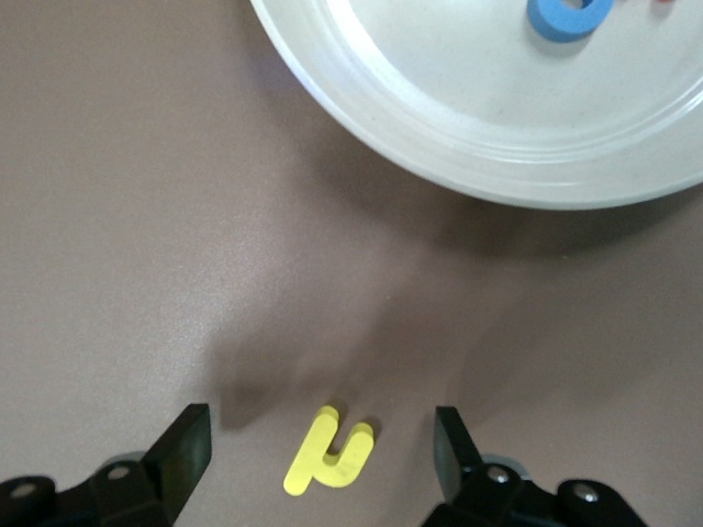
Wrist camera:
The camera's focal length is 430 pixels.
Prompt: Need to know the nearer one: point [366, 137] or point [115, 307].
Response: In the comparison between point [366, 137] and point [115, 307], the closer to the camera is point [366, 137].

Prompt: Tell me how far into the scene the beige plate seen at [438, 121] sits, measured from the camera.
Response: Looking through the camera, the beige plate seen at [438, 121] is about 140 mm away.

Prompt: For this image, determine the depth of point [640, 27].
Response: The distance between the camera and point [640, 27] comes out to 138 mm.

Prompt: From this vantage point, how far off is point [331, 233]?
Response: In camera coordinates, point [331, 233] has a depth of 153 mm.

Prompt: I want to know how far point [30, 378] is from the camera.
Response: Measured from the camera, point [30, 378] is 161 mm away.

